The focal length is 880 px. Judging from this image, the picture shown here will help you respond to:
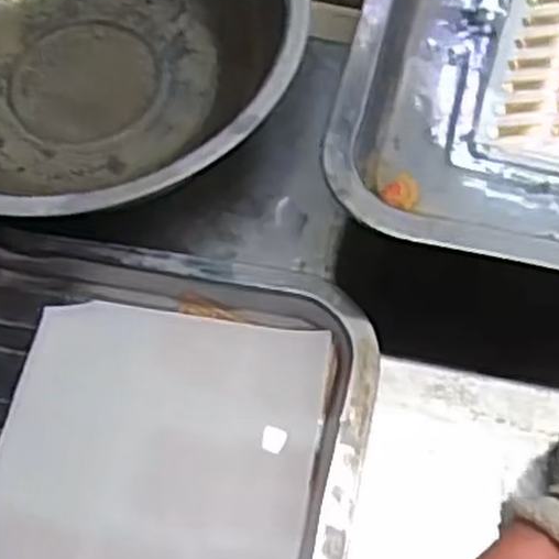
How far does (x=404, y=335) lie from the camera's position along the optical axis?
38.9 centimetres

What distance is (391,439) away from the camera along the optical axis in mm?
345

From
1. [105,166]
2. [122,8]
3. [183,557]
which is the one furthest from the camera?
[122,8]

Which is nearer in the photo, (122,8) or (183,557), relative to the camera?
(183,557)

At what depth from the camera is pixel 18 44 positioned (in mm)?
443

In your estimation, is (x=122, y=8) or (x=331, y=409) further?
(x=122, y=8)

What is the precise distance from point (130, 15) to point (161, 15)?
1.6cm

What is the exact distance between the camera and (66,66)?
43.9 cm

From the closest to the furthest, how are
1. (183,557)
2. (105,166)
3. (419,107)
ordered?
(183,557)
(419,107)
(105,166)

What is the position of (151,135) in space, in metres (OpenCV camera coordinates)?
(-0.059, -0.066, 0.415)

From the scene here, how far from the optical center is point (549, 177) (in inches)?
13.40

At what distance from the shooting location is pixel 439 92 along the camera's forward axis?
36.2 centimetres

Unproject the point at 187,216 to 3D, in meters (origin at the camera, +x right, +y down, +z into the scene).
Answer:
(-0.042, -0.028, 0.405)

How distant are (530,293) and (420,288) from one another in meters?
0.05

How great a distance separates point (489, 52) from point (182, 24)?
0.15 m

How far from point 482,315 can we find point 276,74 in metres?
0.14

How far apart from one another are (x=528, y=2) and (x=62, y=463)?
10.92 inches

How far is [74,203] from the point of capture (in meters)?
0.35

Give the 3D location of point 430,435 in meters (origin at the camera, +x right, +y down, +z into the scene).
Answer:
(0.061, 0.062, 0.348)

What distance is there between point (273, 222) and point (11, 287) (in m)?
0.12

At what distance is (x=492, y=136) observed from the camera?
0.35 meters

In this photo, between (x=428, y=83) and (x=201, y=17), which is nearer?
(x=428, y=83)

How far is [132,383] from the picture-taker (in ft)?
1.18
